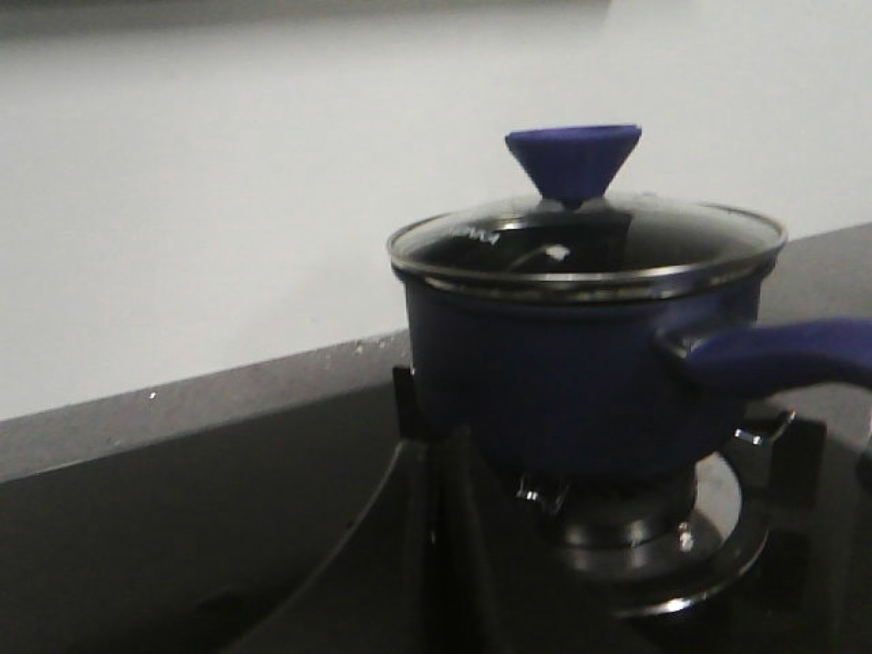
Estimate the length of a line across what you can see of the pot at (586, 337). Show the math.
True size ~ 14.8 cm
Edge pixels: (410, 338), (771, 268)
Size in pixels = sqrt((771 - 410)**2 + (338 - 268)**2) = 368 px
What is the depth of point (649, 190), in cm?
63.7
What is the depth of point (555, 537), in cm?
30.2
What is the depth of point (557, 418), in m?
0.259
